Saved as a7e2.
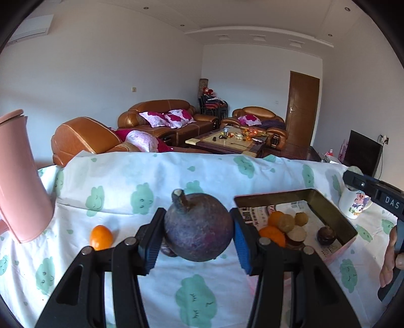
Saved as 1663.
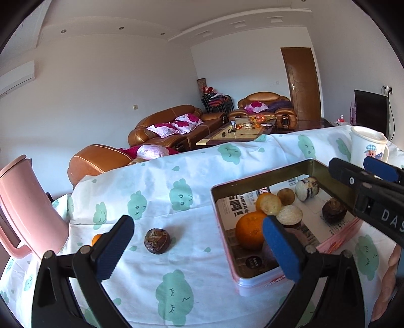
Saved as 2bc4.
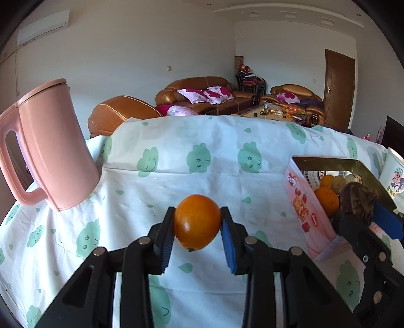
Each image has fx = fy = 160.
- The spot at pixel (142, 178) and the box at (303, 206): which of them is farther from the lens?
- I'd go with the spot at pixel (142, 178).
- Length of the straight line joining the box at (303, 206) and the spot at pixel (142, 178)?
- About 0.8 feet.
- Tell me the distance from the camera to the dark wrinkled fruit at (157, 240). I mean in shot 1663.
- The dark wrinkled fruit at (157, 240) sits about 0.6 feet away.
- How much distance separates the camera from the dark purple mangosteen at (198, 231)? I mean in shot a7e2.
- Roughly 0.3 feet.
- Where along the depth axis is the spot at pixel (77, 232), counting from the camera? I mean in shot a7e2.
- Approximately 0.6 feet.
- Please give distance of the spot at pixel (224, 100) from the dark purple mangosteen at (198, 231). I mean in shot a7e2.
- Looks like 15.2 feet.
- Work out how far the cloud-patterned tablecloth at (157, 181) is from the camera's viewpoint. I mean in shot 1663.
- 1.0 feet.
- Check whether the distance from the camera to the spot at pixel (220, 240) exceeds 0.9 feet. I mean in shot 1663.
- Nope
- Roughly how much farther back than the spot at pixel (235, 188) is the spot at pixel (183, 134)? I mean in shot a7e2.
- Close to 6.9 feet.
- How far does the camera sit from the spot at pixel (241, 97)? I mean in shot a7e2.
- The spot at pixel (241, 97) sits about 12.8 feet away.
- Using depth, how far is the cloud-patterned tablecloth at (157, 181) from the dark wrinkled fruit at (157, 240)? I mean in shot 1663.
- Approximately 0.4 feet.
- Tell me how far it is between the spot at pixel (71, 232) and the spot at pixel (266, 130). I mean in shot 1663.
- About 6.2 feet.
